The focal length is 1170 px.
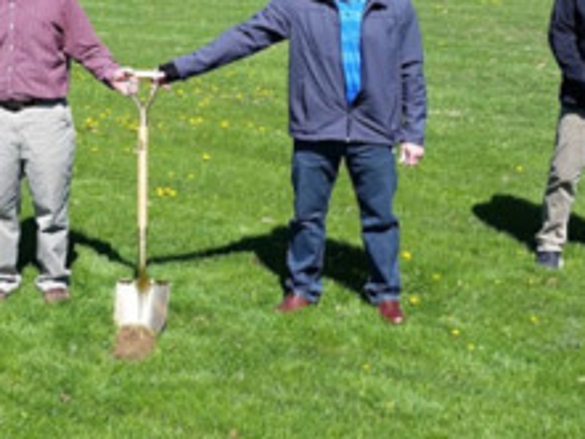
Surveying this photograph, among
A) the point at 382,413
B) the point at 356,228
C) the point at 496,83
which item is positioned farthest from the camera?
the point at 496,83

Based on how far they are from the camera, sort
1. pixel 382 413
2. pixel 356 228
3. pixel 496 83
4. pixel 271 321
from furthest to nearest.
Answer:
pixel 496 83 → pixel 356 228 → pixel 271 321 → pixel 382 413

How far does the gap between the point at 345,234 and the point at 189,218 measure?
3.93ft

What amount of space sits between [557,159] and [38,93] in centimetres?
353

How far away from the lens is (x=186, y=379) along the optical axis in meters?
6.02

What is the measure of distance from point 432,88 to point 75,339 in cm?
860

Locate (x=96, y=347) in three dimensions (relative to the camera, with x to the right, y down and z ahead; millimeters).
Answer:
(-1063, 694, 6343)

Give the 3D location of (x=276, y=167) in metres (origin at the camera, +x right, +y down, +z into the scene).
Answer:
(-0.15, -0.47, 10.69)

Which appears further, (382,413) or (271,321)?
(271,321)

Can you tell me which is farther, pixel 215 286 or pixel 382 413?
pixel 215 286

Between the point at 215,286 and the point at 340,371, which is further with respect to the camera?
the point at 215,286

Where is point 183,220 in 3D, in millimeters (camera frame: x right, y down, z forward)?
(-823, 9, 8846)

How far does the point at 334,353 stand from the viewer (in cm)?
648

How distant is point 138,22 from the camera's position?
1785cm

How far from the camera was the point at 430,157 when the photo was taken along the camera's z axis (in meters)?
11.3

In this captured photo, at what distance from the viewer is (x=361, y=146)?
22.0 feet

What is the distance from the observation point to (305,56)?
6.59m

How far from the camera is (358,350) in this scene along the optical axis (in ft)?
21.5

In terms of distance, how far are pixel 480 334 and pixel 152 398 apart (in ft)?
6.84

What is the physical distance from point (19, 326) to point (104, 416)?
1236mm

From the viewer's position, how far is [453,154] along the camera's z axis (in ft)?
37.3

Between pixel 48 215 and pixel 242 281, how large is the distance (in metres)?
1.37

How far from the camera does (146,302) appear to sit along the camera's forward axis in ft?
21.0
